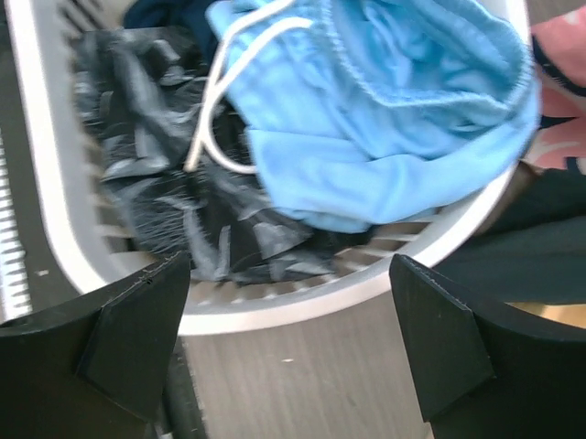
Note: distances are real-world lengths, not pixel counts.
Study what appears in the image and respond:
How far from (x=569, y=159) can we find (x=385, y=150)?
0.245 m

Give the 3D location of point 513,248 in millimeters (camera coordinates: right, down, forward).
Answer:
(152, 20, 248)

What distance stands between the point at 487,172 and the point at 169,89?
10.00 inches

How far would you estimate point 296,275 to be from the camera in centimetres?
26.8

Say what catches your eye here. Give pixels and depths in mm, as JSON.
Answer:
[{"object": "shorts", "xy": [393, 119], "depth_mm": 271}]

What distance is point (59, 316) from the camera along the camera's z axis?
0.258 feet

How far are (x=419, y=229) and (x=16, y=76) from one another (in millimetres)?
431

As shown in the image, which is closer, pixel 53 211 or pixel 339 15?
pixel 53 211

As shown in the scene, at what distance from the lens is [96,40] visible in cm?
26.9

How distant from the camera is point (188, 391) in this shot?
1.188 feet

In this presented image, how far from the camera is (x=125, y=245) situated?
263 mm

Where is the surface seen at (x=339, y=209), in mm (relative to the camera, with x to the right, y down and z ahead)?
(32, -7, 255)

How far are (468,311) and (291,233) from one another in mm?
188

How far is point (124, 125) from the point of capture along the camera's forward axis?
0.247 m

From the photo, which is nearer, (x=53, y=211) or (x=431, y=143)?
(x=53, y=211)

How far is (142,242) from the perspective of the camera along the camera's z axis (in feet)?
0.871

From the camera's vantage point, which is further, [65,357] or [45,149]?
[45,149]

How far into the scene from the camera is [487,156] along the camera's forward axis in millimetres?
232
